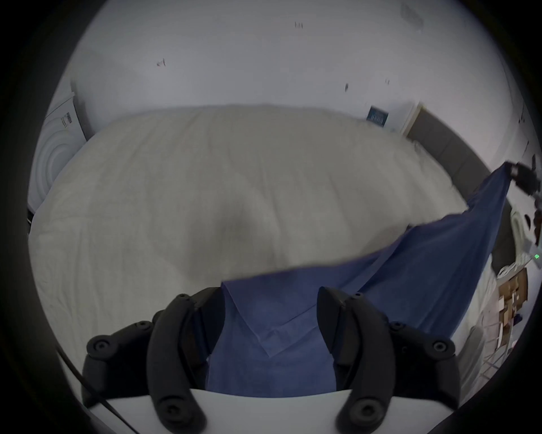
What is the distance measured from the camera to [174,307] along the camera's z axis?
6.7 centimetres

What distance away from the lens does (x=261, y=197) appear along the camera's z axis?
27.5cm

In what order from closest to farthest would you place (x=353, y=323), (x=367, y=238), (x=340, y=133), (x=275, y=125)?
1. (x=353, y=323)
2. (x=367, y=238)
3. (x=275, y=125)
4. (x=340, y=133)

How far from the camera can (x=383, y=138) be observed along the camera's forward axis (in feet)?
1.997

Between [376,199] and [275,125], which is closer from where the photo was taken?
[376,199]

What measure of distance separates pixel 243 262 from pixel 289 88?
0.859m

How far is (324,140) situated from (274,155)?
0.696 feet

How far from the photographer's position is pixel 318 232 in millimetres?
248

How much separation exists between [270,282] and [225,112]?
61.8cm

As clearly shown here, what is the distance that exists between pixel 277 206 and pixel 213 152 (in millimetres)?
210

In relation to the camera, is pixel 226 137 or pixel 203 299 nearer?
pixel 203 299

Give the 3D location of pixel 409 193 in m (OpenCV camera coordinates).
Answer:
(0.425, -0.075, 0.371)

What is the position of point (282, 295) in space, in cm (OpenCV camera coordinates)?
(1.4, 10.0, 19.2)

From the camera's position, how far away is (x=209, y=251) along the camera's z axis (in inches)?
8.15

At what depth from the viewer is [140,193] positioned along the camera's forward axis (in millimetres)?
243

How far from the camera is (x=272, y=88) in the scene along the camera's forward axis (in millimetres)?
641

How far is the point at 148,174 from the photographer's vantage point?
0.904ft

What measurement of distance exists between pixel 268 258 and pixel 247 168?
0.192 metres

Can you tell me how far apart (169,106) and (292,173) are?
0.818 m

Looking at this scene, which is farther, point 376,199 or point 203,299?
point 376,199

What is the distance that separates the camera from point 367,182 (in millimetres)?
354

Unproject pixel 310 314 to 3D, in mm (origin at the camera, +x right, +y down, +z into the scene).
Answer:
(51, 126, 179)

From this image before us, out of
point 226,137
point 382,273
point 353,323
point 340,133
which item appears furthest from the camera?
point 340,133
